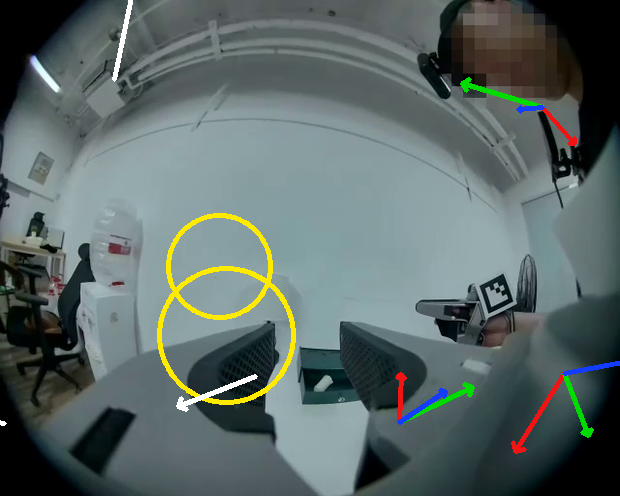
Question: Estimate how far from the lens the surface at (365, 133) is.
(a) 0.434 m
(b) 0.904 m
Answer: (b) 0.904 m

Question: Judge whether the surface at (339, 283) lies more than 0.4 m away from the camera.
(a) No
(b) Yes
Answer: (b) Yes

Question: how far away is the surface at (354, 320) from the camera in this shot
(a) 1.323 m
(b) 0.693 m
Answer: (b) 0.693 m

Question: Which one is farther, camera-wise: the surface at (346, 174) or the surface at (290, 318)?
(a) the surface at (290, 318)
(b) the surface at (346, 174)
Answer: (b) the surface at (346, 174)

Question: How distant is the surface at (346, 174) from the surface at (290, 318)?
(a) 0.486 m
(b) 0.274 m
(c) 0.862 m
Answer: (c) 0.862 m

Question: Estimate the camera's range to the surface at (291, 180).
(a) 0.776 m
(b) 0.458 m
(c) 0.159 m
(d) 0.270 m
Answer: (a) 0.776 m

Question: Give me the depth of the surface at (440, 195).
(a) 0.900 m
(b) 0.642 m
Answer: (a) 0.900 m

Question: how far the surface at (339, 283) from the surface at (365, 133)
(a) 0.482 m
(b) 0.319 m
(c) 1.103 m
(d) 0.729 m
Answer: (c) 1.103 m

